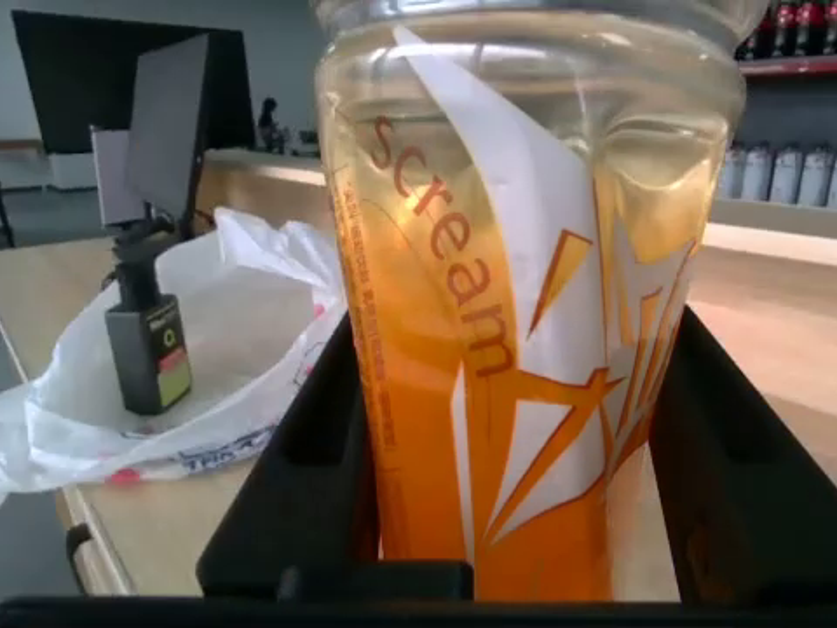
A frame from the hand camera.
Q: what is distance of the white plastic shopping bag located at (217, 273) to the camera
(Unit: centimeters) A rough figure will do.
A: 59 cm from the camera.
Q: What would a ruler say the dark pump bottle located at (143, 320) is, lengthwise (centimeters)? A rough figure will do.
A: Approximately 13 cm.
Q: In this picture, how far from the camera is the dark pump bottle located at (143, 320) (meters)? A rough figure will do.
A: Its depth is about 0.48 m.
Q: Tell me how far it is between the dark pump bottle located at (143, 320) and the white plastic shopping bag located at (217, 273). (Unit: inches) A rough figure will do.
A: That's roughly 5 in.
